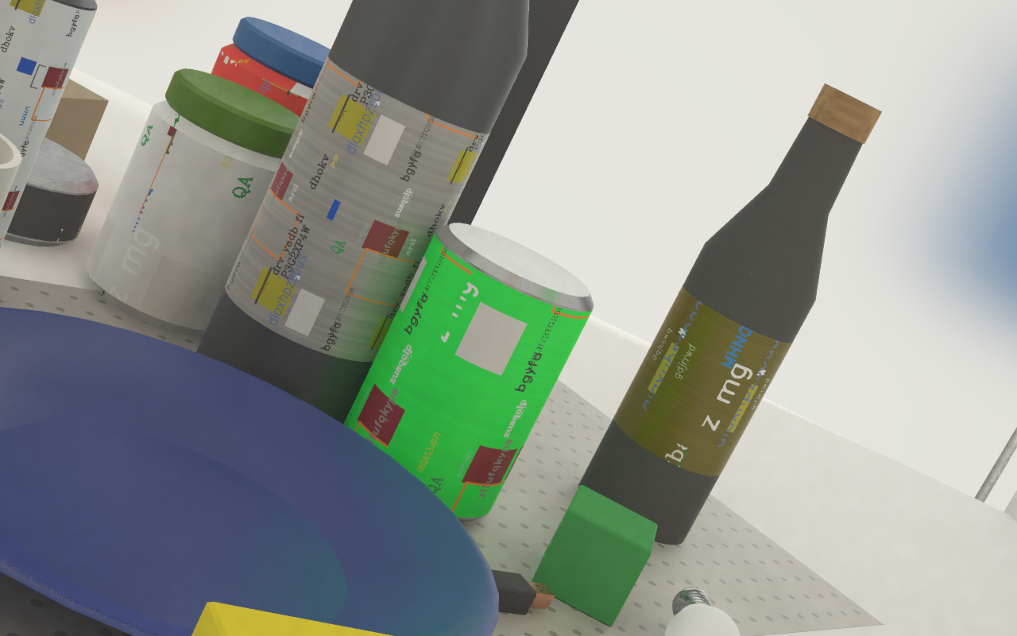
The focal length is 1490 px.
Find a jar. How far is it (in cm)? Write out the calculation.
Location: (189, 200)
Opposite edges: (135, 317), (238, 84)
Size in pixels = sqrt((238 - 135)^2 + (317 - 84)^2) = 255 px
True size: about 12.0 cm
Depth = focal length * true size / size in pixels = 1490 * 12.0 / 255 = 70.1 cm
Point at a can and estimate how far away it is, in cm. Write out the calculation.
Location: (470, 363)
Opposite edges: (411, 472), (526, 247)
Size in pixels = sqrt((526 - 411)^2 + (472 - 247)^2) = 253 px
True size: about 10.9 cm
Depth = focal length * true size / size in pixels = 1490 * 10.9 / 253 = 64.2 cm
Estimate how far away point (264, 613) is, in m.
0.375
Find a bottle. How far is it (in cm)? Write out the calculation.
Location: (728, 330)
Opposite edges: (685, 282), (793, 340)
Size in pixels = sqrt((793 - 685)^2 + (340 - 282)^2) = 123 px
True size: about 5.8 cm
Depth = focal length * true size / size in pixels = 1490 * 5.8 / 123 = 70.3 cm
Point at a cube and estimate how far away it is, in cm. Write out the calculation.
Location: (596, 555)
Opposite edges: (570, 605), (622, 506)
Size in pixels = sqrt((622 - 570)^2 + (605 - 506)^2) = 112 px
True size: about 4.8 cm
Depth = focal length * true size / size in pixels = 1490 * 4.8 / 112 = 63.9 cm
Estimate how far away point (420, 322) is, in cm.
61.1
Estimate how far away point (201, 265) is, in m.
0.675
